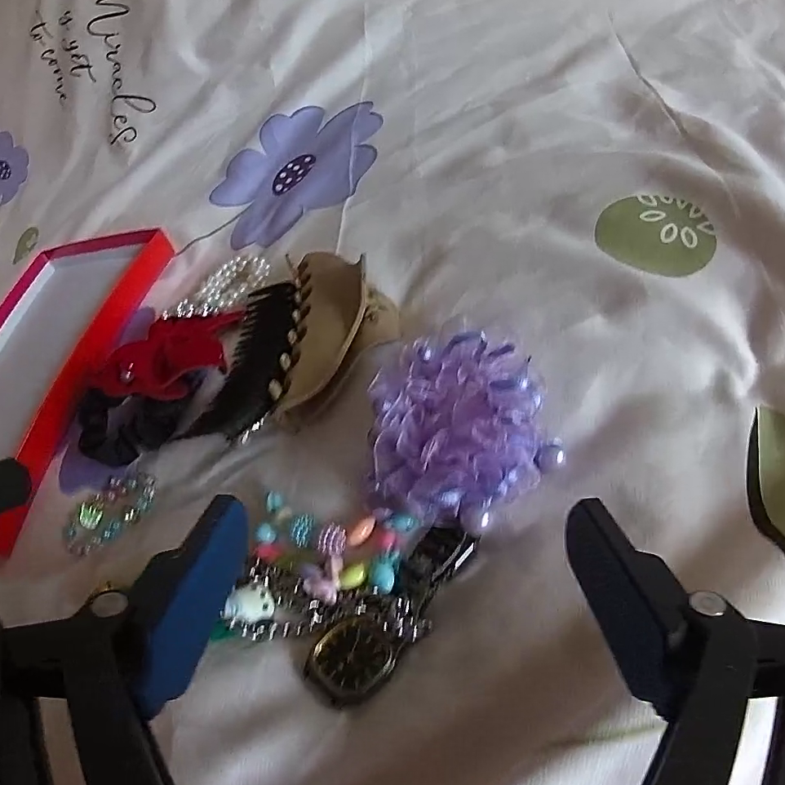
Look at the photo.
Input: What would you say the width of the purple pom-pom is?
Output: 7 centimetres.
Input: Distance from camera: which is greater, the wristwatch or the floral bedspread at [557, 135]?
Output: The floral bedspread.
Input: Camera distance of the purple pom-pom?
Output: 18 centimetres.
